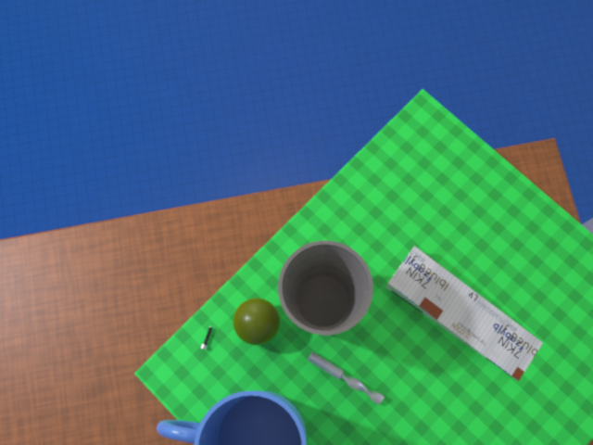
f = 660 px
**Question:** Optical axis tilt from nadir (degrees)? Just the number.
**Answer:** 14

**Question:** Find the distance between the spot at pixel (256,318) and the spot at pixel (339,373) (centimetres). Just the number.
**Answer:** 9

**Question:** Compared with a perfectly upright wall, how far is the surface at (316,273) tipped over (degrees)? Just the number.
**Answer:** 8

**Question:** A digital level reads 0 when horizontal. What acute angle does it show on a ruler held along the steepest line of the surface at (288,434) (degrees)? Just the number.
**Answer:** 0

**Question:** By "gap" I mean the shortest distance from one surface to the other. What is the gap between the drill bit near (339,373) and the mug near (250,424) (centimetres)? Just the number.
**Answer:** 4

